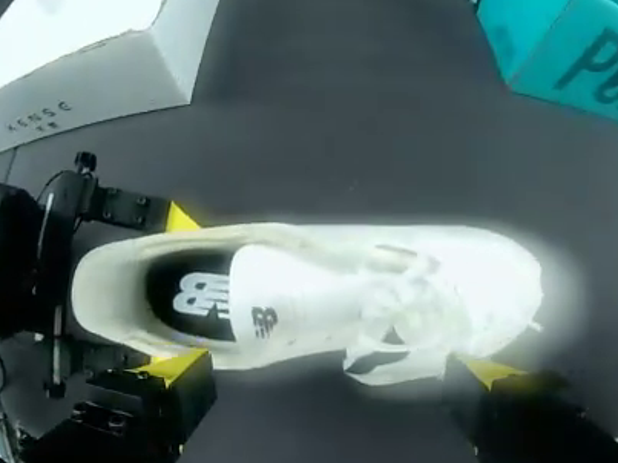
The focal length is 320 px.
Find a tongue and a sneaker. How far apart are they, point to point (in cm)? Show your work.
Tongue: pixel (293, 307), depth ≈ 15.0 cm
Sneaker: pixel (402, 299), depth ≈ 16.3 cm
Gap across the image ≈ 5.5 cm
Depth gap = 16.3 − 15.0 = 1.3 cm
Distance = √(gap across the image² + depth gap²) = √(5.5² + 1.3²) = 5.7 cm
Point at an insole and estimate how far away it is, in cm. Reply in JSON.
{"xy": [187, 284], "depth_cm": 19.3}
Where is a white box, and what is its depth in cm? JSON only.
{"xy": [100, 42], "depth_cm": 16.9}
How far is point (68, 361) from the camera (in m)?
0.142
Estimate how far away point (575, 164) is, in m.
0.268
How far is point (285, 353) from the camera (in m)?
0.160
